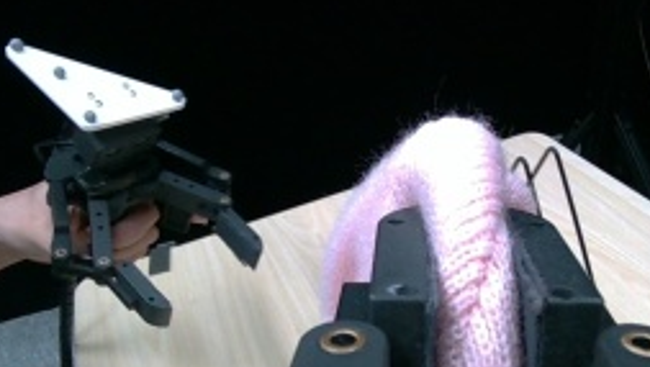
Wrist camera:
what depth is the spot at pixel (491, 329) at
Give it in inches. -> 3.1in or so.
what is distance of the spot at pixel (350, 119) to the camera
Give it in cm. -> It's 136.7cm away.
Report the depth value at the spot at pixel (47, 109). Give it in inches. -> About 45.4in from the camera.
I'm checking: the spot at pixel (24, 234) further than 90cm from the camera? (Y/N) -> N
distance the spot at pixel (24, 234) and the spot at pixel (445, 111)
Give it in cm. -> Straight line: 120.2cm.
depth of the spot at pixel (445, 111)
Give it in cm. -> Looks like 145.8cm.
